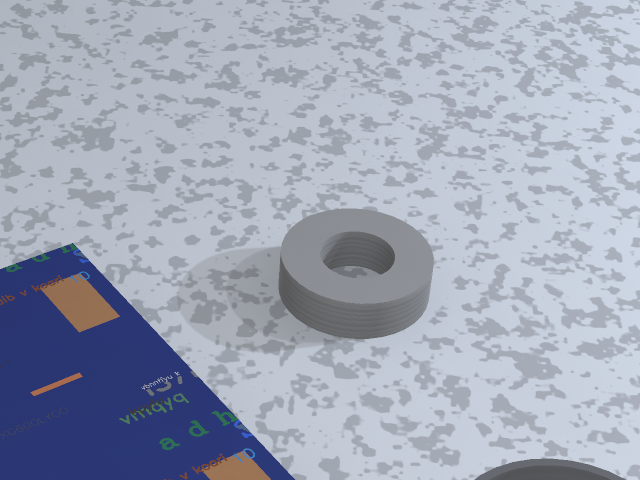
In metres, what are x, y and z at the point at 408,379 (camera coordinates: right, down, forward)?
(0.036, 0.056, 0.710)

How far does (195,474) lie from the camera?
2.090ft

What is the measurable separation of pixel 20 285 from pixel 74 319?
3.1 centimetres

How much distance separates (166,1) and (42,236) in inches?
8.34

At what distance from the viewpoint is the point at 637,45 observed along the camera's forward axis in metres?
0.93

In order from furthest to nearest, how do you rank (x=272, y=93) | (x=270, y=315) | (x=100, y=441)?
(x=272, y=93) → (x=270, y=315) → (x=100, y=441)

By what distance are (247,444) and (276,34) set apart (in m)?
0.32

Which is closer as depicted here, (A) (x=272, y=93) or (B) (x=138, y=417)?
(B) (x=138, y=417)

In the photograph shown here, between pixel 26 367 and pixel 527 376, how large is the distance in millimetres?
202

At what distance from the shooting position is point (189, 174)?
81.1 centimetres

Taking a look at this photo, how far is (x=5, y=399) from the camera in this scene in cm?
66.1

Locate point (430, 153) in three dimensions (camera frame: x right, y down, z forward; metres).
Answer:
(0.053, -0.041, 0.838)

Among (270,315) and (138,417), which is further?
(270,315)

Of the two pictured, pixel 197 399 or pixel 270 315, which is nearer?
pixel 197 399

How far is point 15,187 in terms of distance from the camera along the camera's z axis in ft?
2.61

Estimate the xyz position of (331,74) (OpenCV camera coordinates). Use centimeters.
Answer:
(0.6, -8.4, 88.8)

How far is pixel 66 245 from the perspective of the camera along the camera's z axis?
737 mm

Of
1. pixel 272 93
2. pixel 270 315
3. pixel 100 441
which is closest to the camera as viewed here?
pixel 100 441

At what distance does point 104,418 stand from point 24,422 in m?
0.03

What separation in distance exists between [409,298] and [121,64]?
236 mm

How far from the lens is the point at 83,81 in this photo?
0.87 meters

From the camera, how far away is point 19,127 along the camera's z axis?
0.83 meters

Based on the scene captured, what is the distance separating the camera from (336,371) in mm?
711
